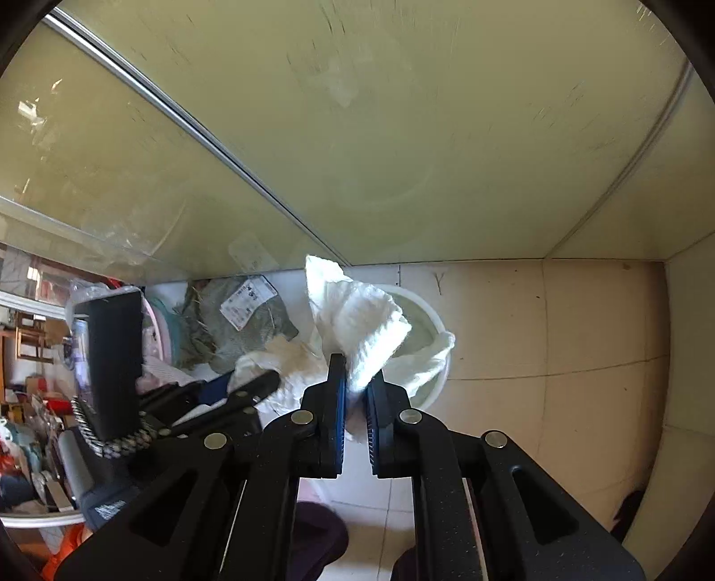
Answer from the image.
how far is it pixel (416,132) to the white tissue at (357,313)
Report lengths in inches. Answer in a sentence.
The real-world distance between pixel (416,132) and the white tissue at (357,313) is approximately 4.5 inches.
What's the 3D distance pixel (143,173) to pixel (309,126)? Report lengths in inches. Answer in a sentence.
The distance from pixel (143,173) to pixel (309,126) is 5.8 inches.
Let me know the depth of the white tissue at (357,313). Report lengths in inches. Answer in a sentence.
The white tissue at (357,313) appears at a camera distance of 4.9 inches.
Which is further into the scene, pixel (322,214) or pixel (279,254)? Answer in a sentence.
Of pixel (322,214) and pixel (279,254), the one farther from the camera is pixel (279,254).
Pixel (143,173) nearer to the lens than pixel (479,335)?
Yes.
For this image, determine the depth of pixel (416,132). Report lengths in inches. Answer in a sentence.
The camera sees pixel (416,132) at a depth of 5.7 inches.
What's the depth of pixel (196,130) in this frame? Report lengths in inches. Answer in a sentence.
Pixel (196,130) is at a depth of 5.2 inches.
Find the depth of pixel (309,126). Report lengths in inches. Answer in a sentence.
Pixel (309,126) sits 5.6 inches from the camera.
